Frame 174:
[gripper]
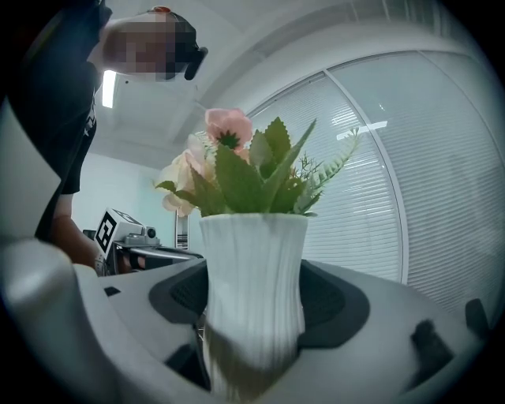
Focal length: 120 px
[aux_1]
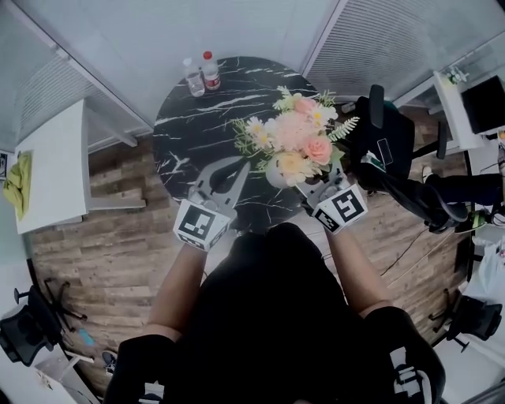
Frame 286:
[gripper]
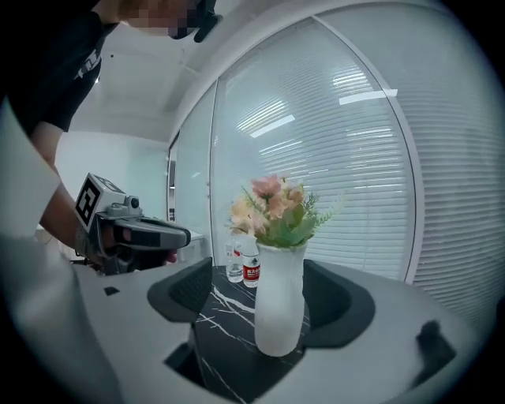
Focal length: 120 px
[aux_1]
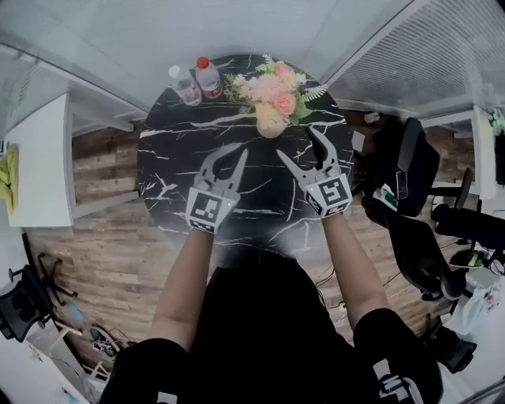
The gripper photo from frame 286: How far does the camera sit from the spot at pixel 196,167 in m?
1.107
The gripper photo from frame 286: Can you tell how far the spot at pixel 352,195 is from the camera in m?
0.343
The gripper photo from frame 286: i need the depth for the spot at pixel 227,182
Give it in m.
0.794
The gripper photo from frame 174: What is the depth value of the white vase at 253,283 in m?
0.055
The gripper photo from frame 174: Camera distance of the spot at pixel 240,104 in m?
1.305
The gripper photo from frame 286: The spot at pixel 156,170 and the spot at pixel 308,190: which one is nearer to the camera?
spot at pixel 308,190
